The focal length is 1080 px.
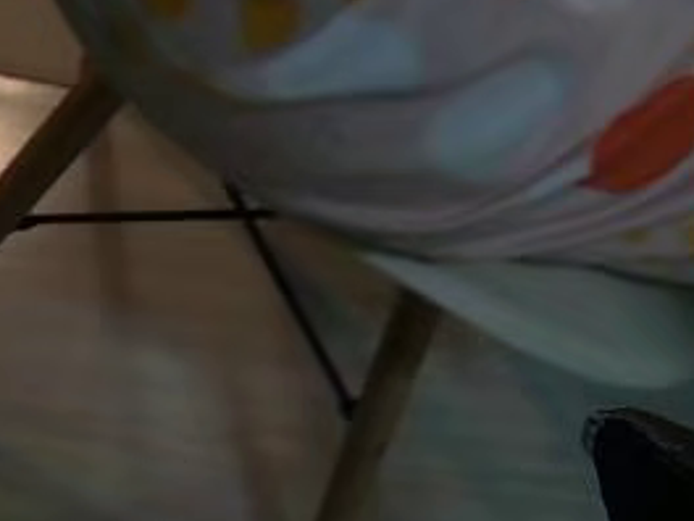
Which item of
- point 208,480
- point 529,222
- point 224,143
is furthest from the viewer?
point 208,480

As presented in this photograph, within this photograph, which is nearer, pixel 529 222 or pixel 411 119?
pixel 411 119

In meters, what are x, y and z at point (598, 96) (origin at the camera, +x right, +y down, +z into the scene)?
(0.080, -0.053, 0.377)

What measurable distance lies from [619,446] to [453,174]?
0.830ft

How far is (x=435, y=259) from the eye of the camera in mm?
432

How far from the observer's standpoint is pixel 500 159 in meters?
0.362

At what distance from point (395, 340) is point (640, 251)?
18.9 centimetres

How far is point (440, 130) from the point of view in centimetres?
34.1

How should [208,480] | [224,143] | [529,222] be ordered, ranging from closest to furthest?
1. [224,143]
2. [529,222]
3. [208,480]

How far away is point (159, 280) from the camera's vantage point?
89.8 centimetres

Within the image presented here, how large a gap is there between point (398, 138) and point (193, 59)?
0.079 metres

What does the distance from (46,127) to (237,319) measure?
0.358m

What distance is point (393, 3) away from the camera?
11.69 inches

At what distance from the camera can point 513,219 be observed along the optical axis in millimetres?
396

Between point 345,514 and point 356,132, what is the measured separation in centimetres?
43.7

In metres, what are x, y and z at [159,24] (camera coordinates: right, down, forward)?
(-0.047, -0.058, 0.272)

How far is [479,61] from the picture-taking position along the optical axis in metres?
0.334

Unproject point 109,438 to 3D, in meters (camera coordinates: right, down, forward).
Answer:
(-0.181, 0.135, 0.814)

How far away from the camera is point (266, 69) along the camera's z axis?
0.921ft

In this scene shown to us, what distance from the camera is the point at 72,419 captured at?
2.652 feet

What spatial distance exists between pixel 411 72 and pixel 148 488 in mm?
571

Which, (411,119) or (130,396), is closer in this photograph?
(411,119)

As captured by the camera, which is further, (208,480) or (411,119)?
(208,480)
